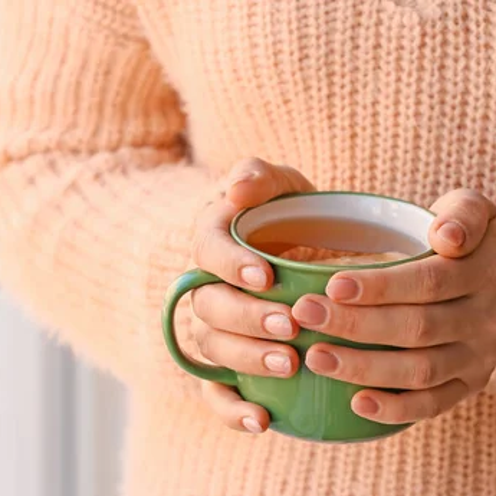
how far apart the ceramic mug at (292, 281) and the mug rim at (315, 265)
Reply in plain English.
13 mm
how far apart pixel (279, 104) and pixel (161, 132)
Reply in plain English.
121 mm
how far apart pixel (20, 268) and pixel (434, 434)
Reply in plain English.
256 mm
distance from camera to the ceramic mug at (292, 281)? Reply in plain English.
Estimated at 687 mm.
Is the mug rim at (315, 265) or is pixel (434, 434) the farther one from the camera? Reply in plain English.
I think pixel (434, 434).
